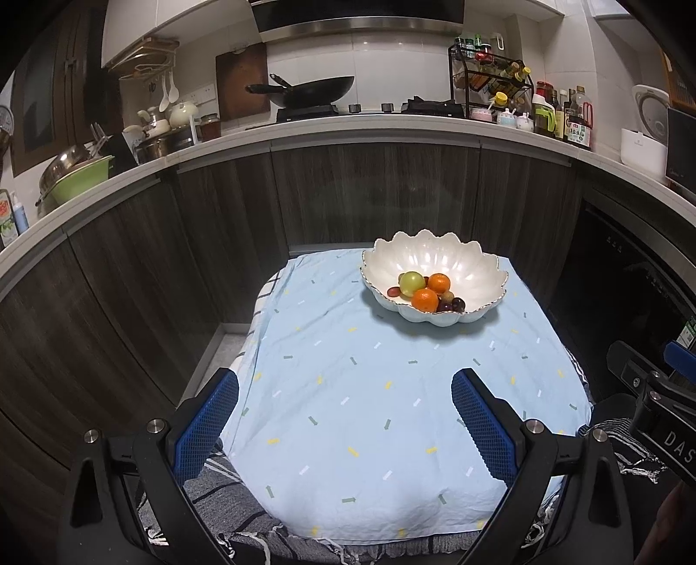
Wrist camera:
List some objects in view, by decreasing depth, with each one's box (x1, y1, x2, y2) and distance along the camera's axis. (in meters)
white teapot: [169, 101, 199, 129], 0.881 m
black wok: [245, 74, 355, 109], 0.718 m
white scalloped bowl: [361, 230, 509, 327], 0.520 m
orange fruit: [427, 273, 451, 294], 0.486 m
green fruit: [399, 271, 426, 298], 0.482 m
orange fruit: [411, 288, 438, 313], 0.440 m

